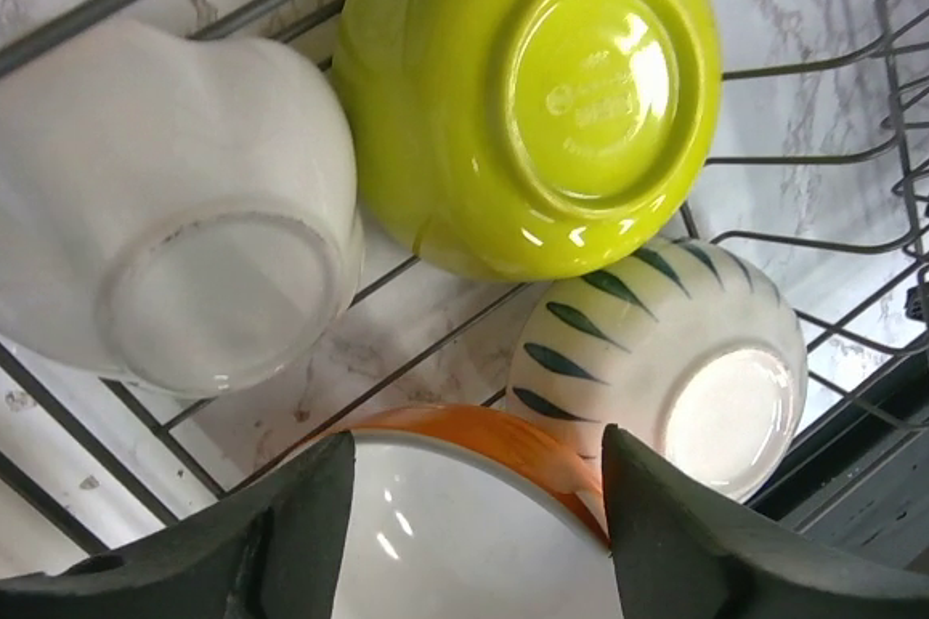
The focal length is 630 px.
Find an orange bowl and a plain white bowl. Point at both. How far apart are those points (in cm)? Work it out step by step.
Orange bowl: at (474, 602), depth ≈ 19.0 cm
Plain white bowl: at (154, 215), depth ≈ 12.7 cm
Gap across the image ≈ 12.1 cm
Depth gap = 19.0 − 12.7 = 6.3 cm
Distance = √(gap across the image² + depth gap²) = √(12.1² + 6.3²) = 13.6 cm
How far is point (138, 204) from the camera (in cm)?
12.8
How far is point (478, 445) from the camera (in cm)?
15.6
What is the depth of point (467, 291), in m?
0.235
